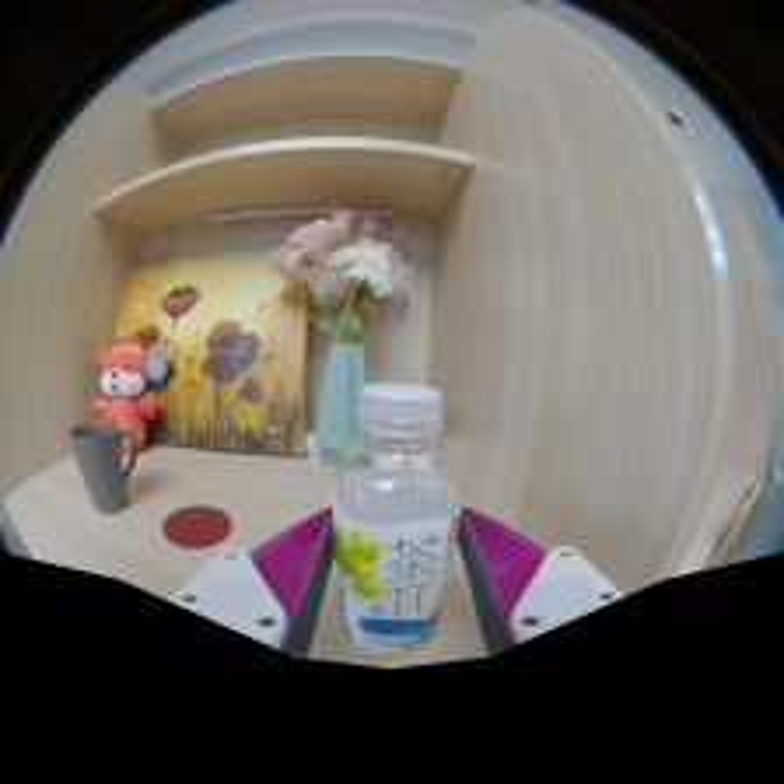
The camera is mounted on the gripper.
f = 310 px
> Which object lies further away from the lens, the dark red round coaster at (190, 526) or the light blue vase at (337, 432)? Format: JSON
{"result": "light blue vase"}
